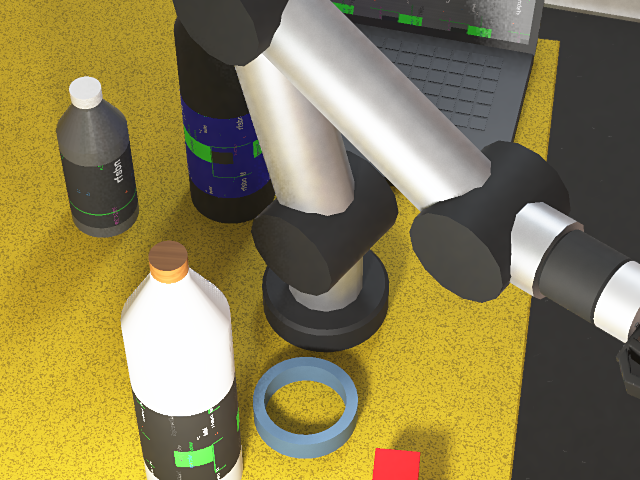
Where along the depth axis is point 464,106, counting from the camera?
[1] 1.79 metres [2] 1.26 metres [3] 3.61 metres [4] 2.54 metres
1
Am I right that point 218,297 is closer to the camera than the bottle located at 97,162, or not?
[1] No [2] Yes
2
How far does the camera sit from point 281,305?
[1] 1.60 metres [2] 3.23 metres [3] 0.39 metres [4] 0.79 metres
1
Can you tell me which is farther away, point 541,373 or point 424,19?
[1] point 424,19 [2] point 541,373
2
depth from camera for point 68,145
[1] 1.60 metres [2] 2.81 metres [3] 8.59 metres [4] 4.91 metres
1
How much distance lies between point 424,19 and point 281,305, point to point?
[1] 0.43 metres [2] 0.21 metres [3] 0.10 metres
1
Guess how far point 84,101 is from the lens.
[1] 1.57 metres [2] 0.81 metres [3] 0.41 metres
1
